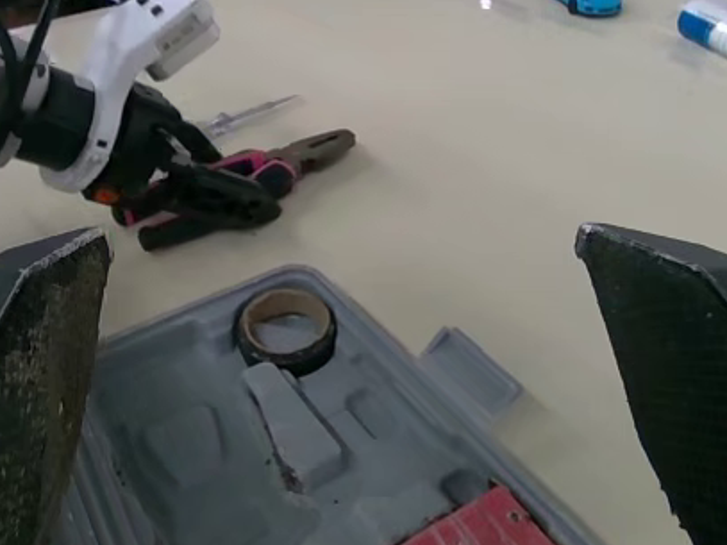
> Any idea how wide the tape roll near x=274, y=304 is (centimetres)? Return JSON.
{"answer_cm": 4.3}
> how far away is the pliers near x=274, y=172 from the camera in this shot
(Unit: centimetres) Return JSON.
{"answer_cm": 38.8}
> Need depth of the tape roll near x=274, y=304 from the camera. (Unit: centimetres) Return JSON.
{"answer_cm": 30.4}
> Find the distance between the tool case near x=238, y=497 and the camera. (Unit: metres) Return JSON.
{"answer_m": 0.233}
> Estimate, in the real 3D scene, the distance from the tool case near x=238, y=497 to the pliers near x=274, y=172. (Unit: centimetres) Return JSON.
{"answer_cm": 19.5}
